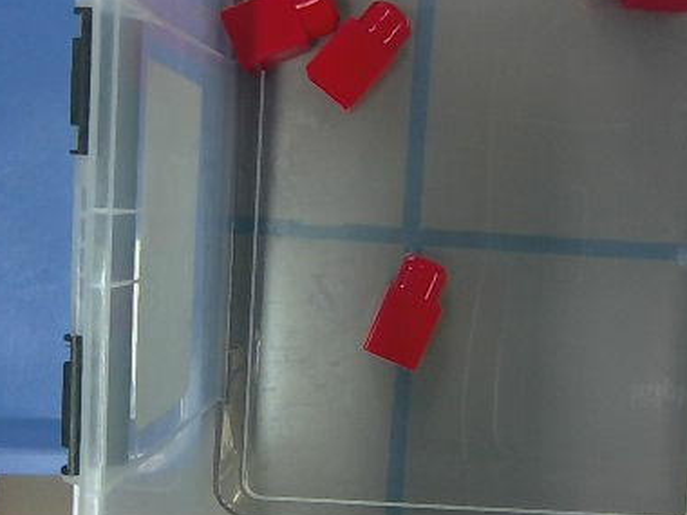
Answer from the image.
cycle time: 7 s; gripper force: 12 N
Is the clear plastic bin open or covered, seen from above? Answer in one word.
Open
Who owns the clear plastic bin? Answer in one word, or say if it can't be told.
Unknown
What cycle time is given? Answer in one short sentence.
The cycle time is 7 s.
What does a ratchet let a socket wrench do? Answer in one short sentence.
It lets the wrench turn a fastener one way and swing back freely without being lifted off.
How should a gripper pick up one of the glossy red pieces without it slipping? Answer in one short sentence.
Grip it firmly by the flat sides of its wider part.
i need the depth for pixel (x=572, y=226)
(in millimetres) Number only.
472
Give me the depth of the lone red block at (x=409, y=313). (in millimetres) Number only.
446
